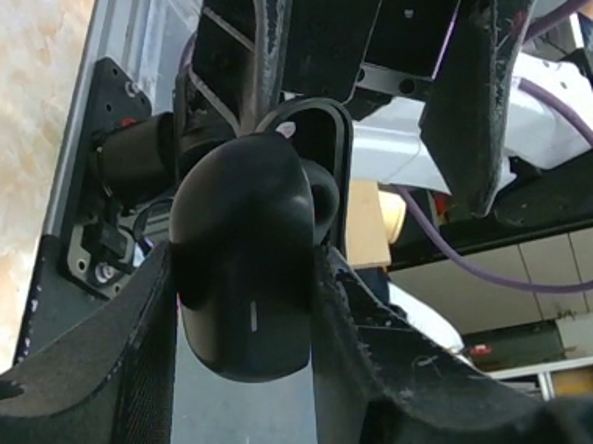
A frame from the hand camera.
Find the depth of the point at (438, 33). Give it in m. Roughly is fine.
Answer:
The estimated depth of the point at (438, 33) from the camera is 0.24 m.
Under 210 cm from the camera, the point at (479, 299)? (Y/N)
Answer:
N
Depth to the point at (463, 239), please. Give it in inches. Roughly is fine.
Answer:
The camera is separated from the point at (463, 239) by 173 in.
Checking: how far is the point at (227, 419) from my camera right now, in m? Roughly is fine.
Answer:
The distance from the camera to the point at (227, 419) is 0.60 m.
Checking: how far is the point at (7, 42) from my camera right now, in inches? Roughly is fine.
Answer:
The depth of the point at (7, 42) is 17 in.
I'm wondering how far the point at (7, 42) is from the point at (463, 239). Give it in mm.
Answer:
The direct distance between the point at (463, 239) and the point at (7, 42) works out to 4162 mm.
